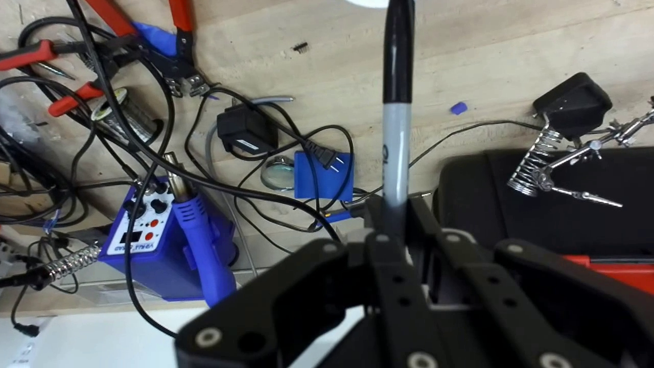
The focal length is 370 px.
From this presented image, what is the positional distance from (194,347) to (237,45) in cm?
34.8

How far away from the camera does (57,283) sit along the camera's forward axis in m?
0.813

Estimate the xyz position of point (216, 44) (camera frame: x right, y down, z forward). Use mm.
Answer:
(-113, -141, 377)

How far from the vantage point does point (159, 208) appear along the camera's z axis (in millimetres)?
514

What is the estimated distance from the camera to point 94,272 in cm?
75.2

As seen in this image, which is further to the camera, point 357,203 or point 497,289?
point 357,203

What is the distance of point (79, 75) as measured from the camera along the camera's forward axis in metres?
0.416

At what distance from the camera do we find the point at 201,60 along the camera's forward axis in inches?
15.56

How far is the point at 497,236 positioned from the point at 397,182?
26.8cm

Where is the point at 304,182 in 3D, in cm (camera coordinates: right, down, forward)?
(-3.3, -0.3, 49.9)

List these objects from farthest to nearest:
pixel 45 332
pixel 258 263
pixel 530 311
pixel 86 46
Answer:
pixel 45 332, pixel 258 263, pixel 86 46, pixel 530 311

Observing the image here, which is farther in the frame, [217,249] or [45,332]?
[45,332]

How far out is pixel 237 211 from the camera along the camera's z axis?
595 millimetres

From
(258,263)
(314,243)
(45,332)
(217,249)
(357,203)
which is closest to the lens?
(314,243)

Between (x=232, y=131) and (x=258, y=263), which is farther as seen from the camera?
(x=258, y=263)

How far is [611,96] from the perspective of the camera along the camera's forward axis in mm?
392

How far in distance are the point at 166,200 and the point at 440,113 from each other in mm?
381

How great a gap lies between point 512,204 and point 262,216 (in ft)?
1.176

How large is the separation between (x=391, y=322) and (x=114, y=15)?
389 millimetres

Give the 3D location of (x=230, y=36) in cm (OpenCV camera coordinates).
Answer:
(-9.7, -14.6, 36.8)

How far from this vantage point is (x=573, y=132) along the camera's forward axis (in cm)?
39.8

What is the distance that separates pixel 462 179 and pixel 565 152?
0.356 feet

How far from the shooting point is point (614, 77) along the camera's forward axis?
1.227ft
